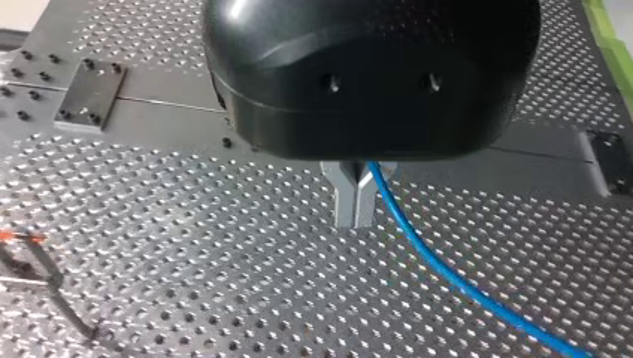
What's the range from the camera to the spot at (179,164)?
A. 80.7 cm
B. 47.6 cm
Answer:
B
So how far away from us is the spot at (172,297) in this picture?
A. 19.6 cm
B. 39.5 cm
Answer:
B
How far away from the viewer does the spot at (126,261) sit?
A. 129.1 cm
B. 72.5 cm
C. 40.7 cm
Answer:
C
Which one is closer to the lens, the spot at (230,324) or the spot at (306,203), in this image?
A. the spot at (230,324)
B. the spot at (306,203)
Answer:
A
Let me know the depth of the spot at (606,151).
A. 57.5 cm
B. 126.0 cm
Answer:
A
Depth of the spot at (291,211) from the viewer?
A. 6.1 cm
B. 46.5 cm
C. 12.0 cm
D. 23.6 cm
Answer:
B
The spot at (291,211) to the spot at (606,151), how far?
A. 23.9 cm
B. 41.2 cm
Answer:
B
